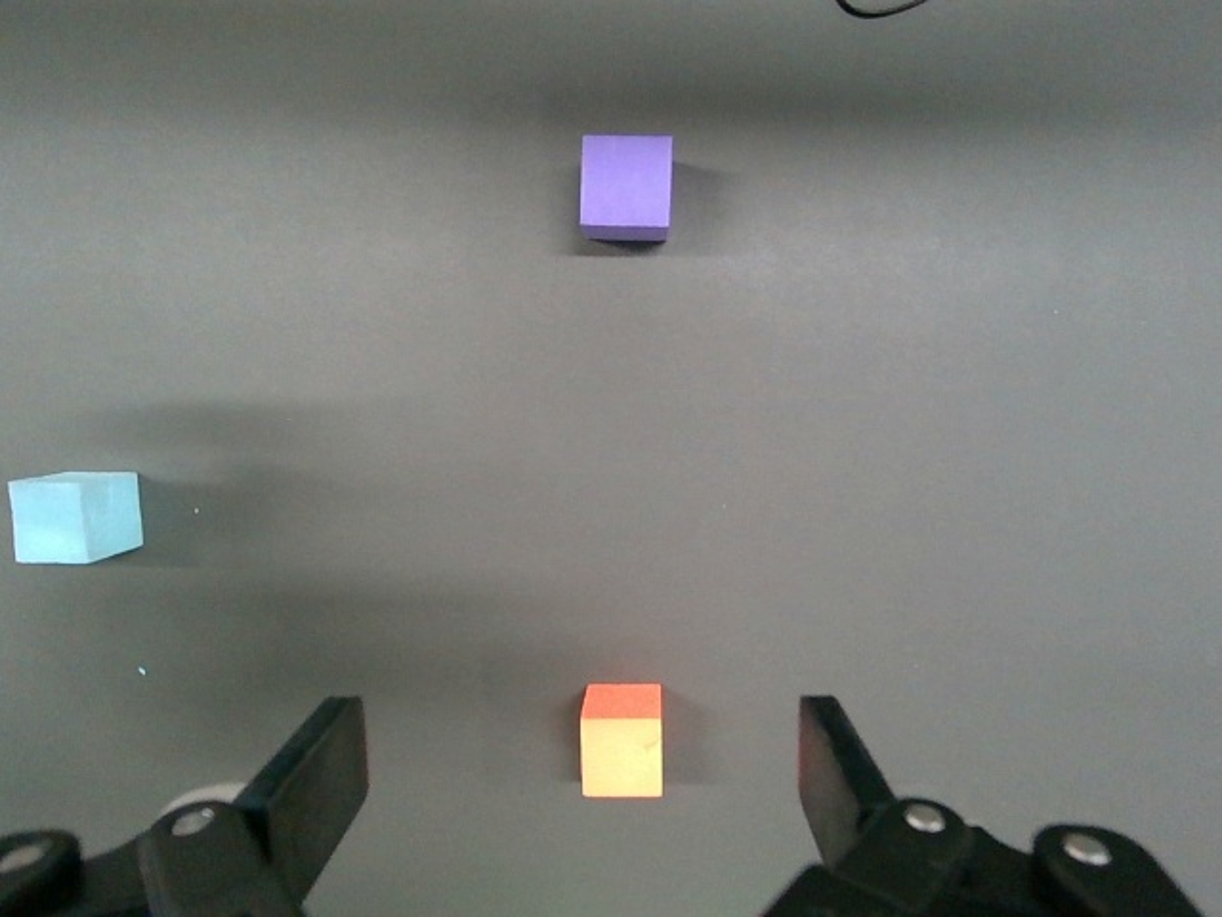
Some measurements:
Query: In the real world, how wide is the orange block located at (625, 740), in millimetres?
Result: The orange block located at (625, 740): about 63 mm.
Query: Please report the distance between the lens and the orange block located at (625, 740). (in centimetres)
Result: 55.3 cm from the camera.
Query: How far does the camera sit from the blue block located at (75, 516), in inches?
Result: The depth is 21.8 in.
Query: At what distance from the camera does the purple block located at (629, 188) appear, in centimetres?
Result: 50.5 cm, roughly.
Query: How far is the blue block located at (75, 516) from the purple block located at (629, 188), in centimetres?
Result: Roughly 47.9 cm.
